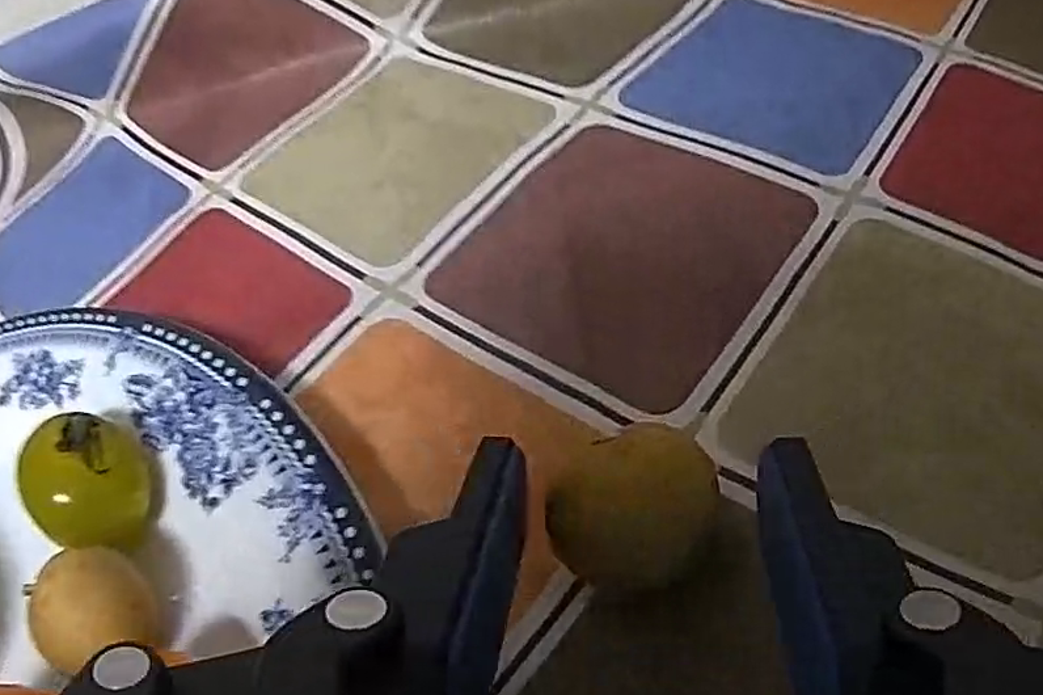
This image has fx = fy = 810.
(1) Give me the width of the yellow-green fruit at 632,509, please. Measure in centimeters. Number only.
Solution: 2.8
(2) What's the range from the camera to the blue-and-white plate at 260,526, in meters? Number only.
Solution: 0.128
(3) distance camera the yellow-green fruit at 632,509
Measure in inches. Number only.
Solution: 4.6
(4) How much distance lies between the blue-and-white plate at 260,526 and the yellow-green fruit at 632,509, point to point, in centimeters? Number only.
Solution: 6.9
